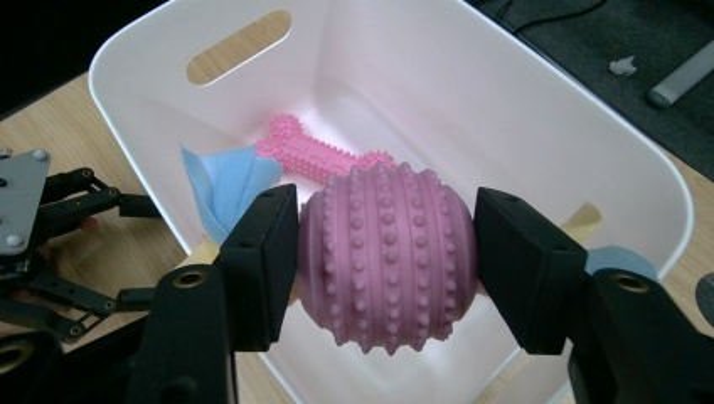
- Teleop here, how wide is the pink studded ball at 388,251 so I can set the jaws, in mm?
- The pink studded ball at 388,251: about 46 millimeters.
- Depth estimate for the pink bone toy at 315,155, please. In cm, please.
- About 29.1 centimeters.
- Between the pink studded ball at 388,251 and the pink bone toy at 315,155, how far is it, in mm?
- I'd say 210 millimeters.
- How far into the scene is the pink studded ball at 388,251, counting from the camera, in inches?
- 3.5 inches or so.
